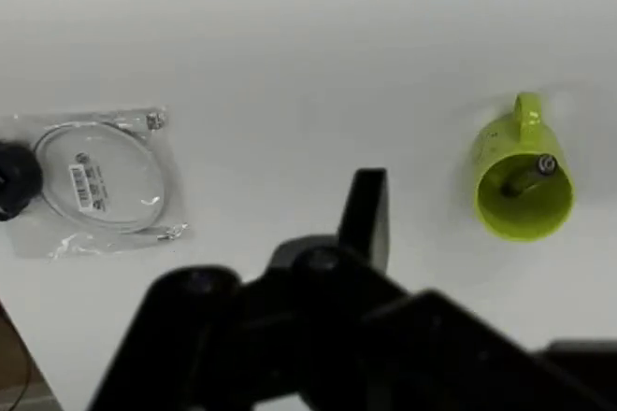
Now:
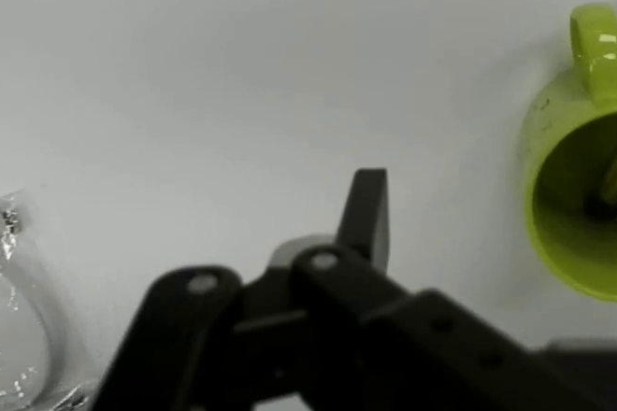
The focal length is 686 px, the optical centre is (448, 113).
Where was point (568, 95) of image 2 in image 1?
[508, 136]
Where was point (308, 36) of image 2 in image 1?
[371, 61]
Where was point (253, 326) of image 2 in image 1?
on the gripper
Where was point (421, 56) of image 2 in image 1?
[432, 87]
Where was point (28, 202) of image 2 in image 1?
[173, 112]
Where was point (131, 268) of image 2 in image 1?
[225, 168]
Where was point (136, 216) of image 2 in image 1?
[239, 136]
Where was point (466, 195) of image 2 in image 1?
[437, 167]
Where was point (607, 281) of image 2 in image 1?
[504, 230]
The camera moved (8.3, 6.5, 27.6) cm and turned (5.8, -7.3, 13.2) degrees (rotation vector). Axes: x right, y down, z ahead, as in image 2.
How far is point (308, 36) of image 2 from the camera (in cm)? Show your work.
In image 1: (371, 61)
Lens distortion: small
Corrected for the turn = (371, 61) rotated by (-5.8, 7.3, -13.2) degrees = (456, 139)
Disparity in x = 456 − 308 = 148 px
Pixels from centre = 456 − 448 = 8 px
Depth = (focal length × move right − pixels from centre × move ahead) ÷ disparity = (686 × 8.3 − 8 × 27.6) ÷ 148 = (5693.8 − 220.8) ÷ 148 = 5473 ÷ 148 = 37.0 cm
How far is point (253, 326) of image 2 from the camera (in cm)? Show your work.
In image 1: it moves with the camera, so can't triangulate
Depth ≈ 10.9 cm
